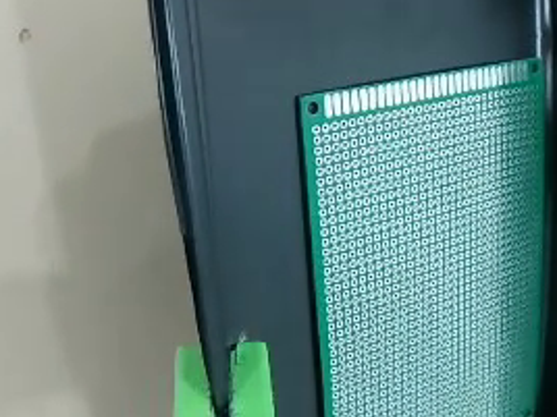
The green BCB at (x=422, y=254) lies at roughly 182 millimeters from the camera.
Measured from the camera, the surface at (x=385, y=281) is 179 millimeters away.
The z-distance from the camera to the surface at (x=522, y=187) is 191 millimeters.
